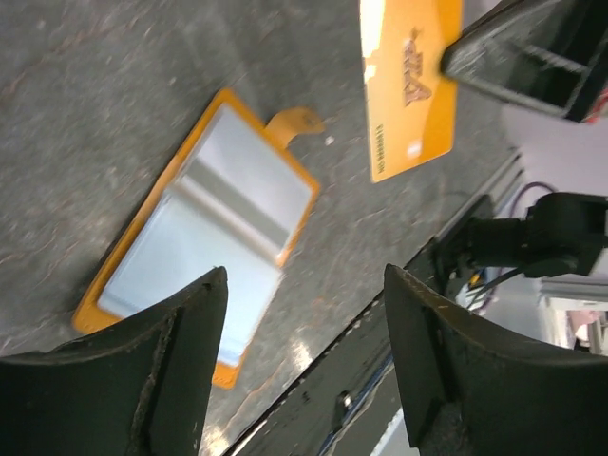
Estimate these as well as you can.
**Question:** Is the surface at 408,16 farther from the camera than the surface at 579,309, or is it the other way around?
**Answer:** It's the surface at 579,309.

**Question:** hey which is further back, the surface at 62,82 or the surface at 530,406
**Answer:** The surface at 62,82, I'd say.

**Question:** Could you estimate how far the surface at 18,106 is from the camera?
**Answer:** About 0.163 meters.

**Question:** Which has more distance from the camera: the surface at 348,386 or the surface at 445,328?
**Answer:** The surface at 348,386, it's more distant.

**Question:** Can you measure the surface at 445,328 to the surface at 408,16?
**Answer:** Just about 0.130 meters.

